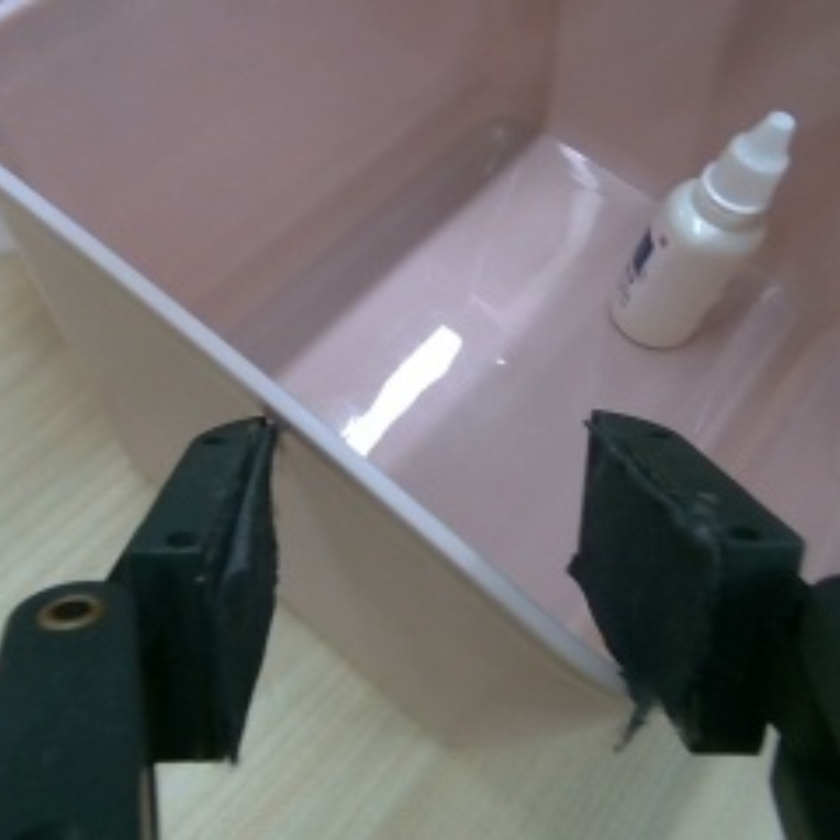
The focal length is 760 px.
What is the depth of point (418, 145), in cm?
27.6
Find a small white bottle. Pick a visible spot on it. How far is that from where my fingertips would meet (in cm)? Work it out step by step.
Where the fingertips would meet: pixel (436, 470), depth ≈ 11.4 cm
Small white bottle: pixel (708, 229), depth ≈ 21.7 cm
Forward = object depth − fingertip depth = 21.7 − 11.4 = 10.3 cm
Right of the fingertips ≈ 8.7 cm
Down from the fingertips ≈ -6.2 cm
Distance = √(forward² + right² + down²) = √(10.3² + 8.7² + (-6.2)²) = 14.8 cm
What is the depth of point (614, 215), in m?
0.287
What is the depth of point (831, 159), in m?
0.240
